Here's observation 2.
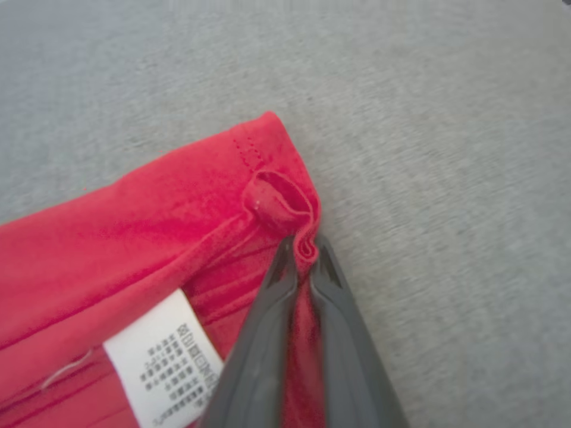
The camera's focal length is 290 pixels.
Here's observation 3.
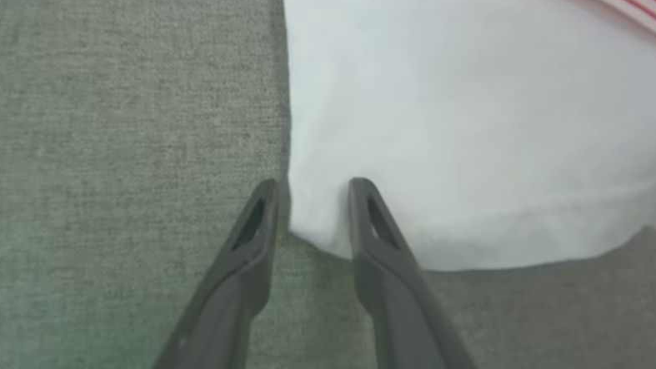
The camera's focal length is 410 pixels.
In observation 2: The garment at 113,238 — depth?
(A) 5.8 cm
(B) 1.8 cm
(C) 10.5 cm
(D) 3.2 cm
(C)
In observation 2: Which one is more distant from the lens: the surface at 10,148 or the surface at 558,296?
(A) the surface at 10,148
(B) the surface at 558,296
(A)
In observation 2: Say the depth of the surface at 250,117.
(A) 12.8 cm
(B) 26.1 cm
(A)
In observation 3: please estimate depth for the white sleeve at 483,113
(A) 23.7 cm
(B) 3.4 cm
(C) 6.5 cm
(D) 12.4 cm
(D)
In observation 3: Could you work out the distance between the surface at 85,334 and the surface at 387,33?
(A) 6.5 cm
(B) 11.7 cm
(B)
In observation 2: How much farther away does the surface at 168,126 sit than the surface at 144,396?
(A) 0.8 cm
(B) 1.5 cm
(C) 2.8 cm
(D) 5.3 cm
(D)
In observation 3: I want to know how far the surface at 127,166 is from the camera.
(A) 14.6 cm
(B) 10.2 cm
(B)
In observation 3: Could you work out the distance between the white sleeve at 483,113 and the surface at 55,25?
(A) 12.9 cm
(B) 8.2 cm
(A)
